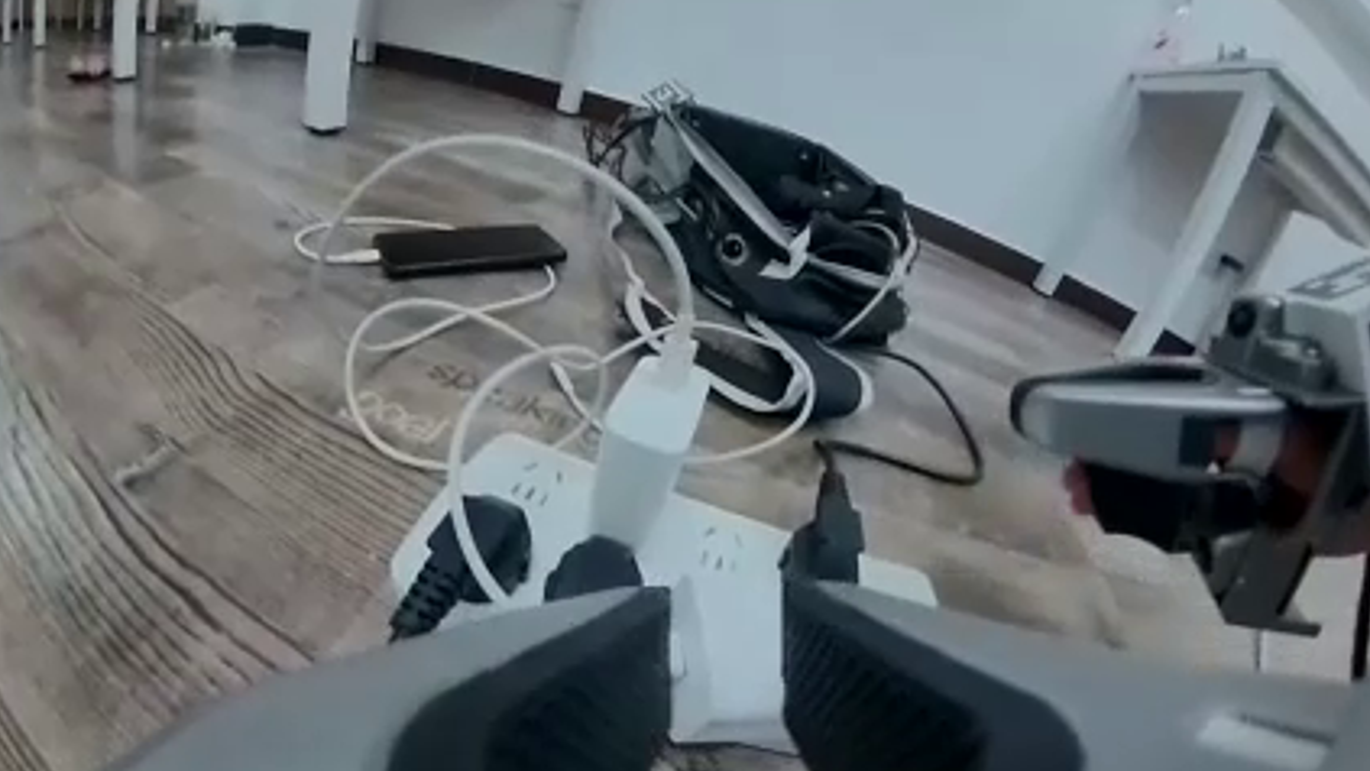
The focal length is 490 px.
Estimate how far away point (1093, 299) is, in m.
1.431
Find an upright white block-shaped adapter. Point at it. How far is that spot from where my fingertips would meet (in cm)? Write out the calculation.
Where the fingertips would meet: pixel (760, 580), depth ~ 11.0 cm
Upright white block-shaped adapter: pixel (649, 451), depth ~ 15.3 cm
Forward = object depth - fingertip depth = 15.3 - 11.0 = 4.3 cm
Right of the fingertips ~ -3.2 cm
Down from the fingertips ~ -2.3 cm
Straight-line distance = sqrt(forward**2 + right**2 + down**2) = sqrt(4.3**2 + (-3.2)**2 + (-2.3)**2) = 5.8 cm
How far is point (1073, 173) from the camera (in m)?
1.280
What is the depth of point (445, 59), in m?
1.435
